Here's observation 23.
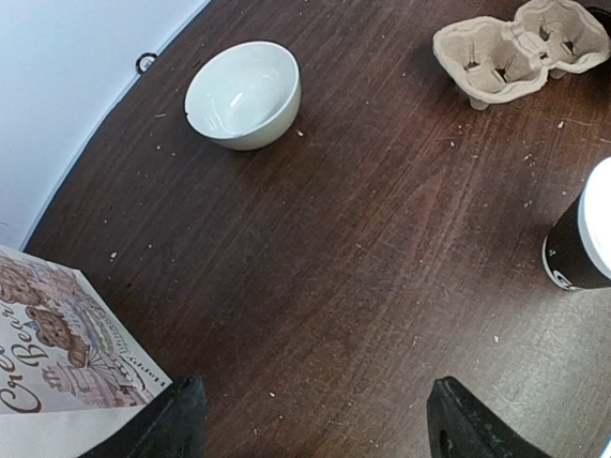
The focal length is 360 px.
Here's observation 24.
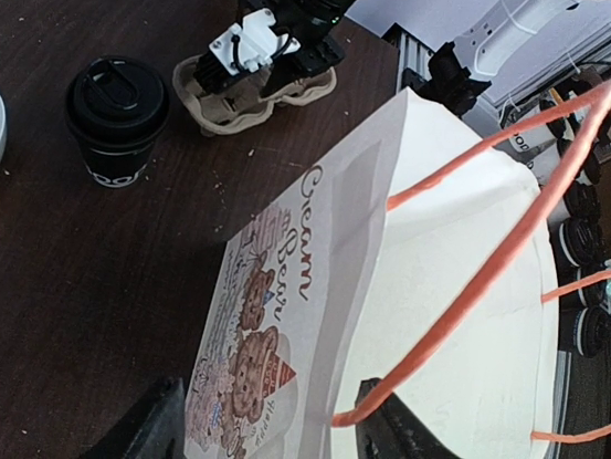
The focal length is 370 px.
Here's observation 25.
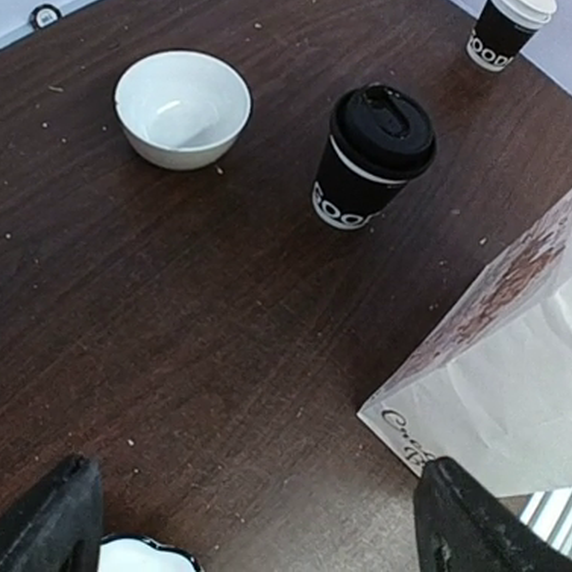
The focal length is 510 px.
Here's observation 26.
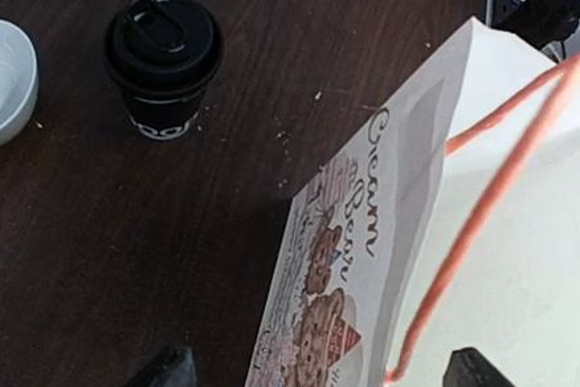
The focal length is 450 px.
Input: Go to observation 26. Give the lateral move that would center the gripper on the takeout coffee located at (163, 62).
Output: Left by 105 mm.
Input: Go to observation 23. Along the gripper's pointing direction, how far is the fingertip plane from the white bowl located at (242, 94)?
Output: Roughly 322 mm.
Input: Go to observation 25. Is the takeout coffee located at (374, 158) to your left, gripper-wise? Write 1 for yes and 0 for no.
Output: 0
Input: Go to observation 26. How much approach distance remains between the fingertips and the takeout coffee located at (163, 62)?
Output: Roughly 215 mm.
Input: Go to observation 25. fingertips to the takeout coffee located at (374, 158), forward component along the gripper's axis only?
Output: Roughly 289 mm.
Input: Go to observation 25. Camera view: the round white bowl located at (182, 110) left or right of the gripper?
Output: Left.
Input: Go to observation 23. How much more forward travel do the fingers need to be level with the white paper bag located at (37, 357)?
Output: Roughly 57 mm.
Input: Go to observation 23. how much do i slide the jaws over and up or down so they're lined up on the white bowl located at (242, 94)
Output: Left by 81 mm / up by 50 mm.
